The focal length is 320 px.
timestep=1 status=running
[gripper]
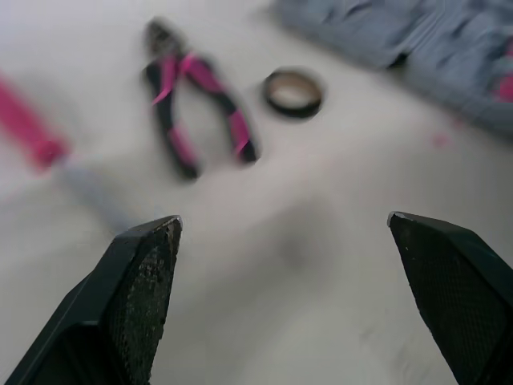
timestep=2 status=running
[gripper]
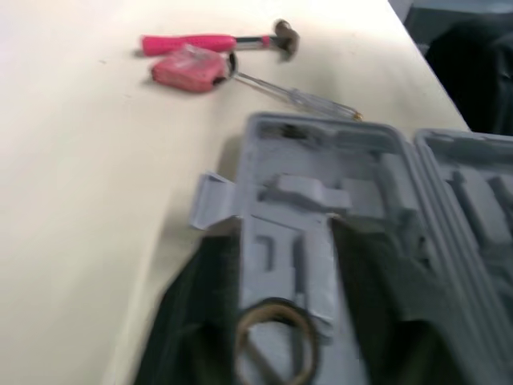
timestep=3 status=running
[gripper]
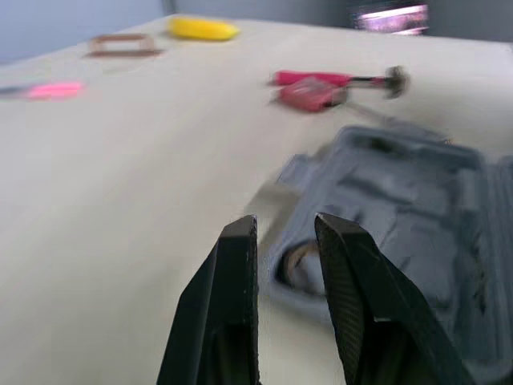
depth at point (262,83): 17.0 inches
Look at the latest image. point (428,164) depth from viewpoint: 10.4 inches
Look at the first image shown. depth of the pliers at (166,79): 7.8 inches
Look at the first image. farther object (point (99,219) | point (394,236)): point (99,219)
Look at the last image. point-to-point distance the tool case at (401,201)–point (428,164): 2.4 inches
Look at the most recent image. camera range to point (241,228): 3.4 inches
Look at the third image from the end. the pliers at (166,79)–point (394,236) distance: 6.4 inches
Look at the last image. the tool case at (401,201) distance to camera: 8.9 inches
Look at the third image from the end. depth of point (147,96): 7.7 inches
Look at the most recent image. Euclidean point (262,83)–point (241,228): 15.0 inches
